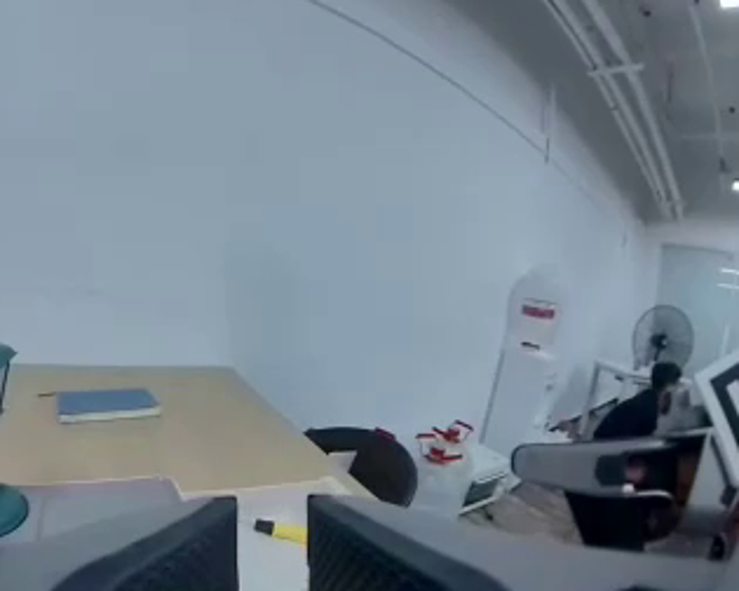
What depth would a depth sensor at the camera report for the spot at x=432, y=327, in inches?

68.1 inches.

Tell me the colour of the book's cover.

blue

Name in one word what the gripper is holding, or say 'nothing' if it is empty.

nothing

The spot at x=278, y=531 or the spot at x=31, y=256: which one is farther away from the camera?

The spot at x=31, y=256.

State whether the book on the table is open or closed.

closed

